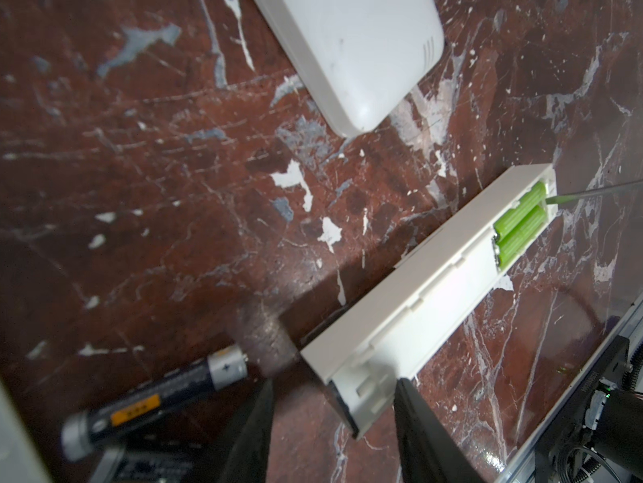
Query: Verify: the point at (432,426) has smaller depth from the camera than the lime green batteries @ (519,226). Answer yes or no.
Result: yes
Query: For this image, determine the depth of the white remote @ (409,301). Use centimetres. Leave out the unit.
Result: 9.6
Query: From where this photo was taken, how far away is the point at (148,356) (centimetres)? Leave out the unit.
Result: 8.0
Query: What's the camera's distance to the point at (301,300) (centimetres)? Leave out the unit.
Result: 10.1
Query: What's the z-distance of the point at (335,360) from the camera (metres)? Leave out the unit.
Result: 0.086
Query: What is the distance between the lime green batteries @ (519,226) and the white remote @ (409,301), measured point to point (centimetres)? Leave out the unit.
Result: 7.6
